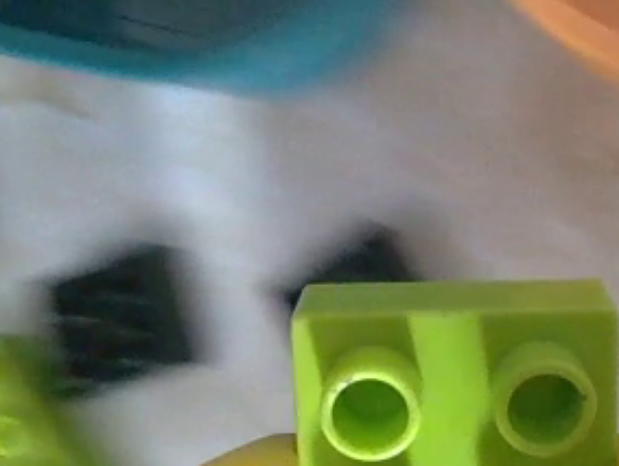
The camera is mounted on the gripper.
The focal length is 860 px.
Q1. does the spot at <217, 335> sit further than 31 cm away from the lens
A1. no

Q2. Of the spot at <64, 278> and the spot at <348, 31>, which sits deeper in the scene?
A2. the spot at <64, 278>

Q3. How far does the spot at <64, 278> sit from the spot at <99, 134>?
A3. 4.5 cm

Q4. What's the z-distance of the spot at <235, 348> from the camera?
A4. 23.0 cm

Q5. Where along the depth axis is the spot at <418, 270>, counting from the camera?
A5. 21.8 cm

